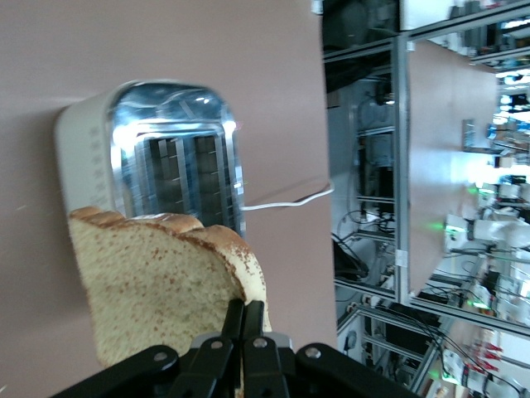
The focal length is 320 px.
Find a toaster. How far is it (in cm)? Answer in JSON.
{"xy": [147, 147], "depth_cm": 30.4}
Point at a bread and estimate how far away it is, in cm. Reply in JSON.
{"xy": [162, 275], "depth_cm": 17.8}
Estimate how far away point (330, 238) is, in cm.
91.8
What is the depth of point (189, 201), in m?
0.34
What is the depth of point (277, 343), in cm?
12.5
